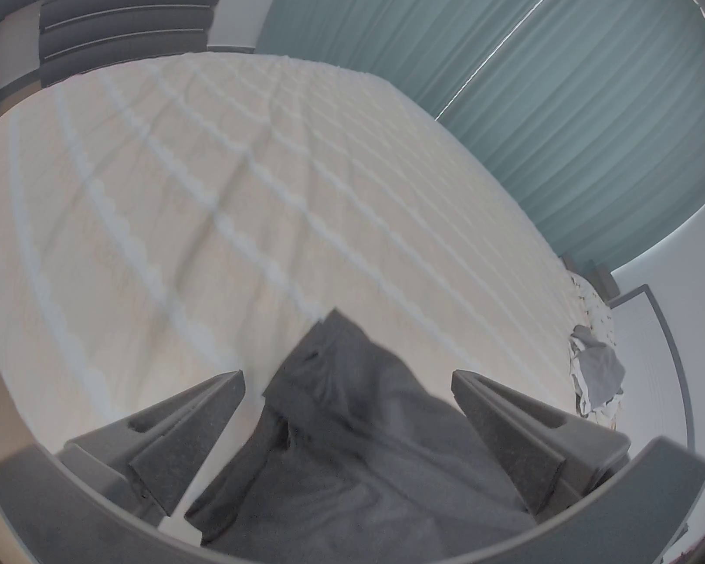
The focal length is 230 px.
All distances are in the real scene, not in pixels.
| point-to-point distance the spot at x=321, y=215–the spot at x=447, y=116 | 145.0 cm. |
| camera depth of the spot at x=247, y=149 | 21.8 cm. |
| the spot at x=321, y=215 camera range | 23.3 cm. |
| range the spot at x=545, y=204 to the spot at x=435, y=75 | 108.0 cm. |
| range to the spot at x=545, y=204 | 115.7 cm. |
